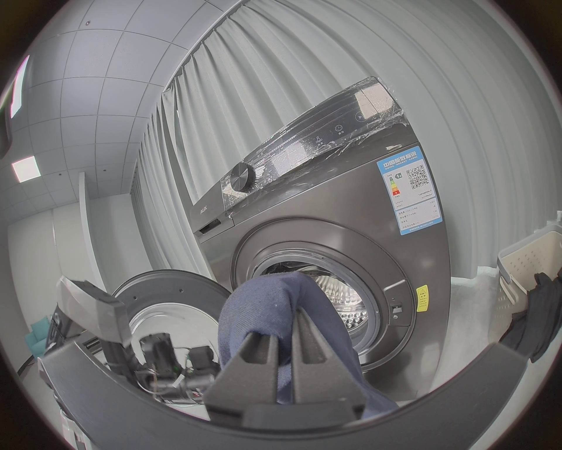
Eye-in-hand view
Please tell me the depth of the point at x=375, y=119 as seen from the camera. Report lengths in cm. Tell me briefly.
The distance between the lens and the point at x=375, y=119 is 16.1 centimetres.
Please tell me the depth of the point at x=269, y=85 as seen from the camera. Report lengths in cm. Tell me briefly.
The distance between the lens and the point at x=269, y=85 is 79.2 centimetres.
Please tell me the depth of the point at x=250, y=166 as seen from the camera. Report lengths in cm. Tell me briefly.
The distance between the lens and the point at x=250, y=166 is 28.7 centimetres.
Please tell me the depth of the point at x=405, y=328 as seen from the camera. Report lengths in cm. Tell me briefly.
The distance between the lens and the point at x=405, y=328 is 20.1 centimetres.
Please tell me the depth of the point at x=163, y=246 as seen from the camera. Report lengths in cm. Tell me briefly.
The distance between the lens and the point at x=163, y=246 is 198.9 centimetres.
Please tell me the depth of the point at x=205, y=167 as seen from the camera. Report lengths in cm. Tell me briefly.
The distance between the lens and the point at x=205, y=167 is 117.1 centimetres.
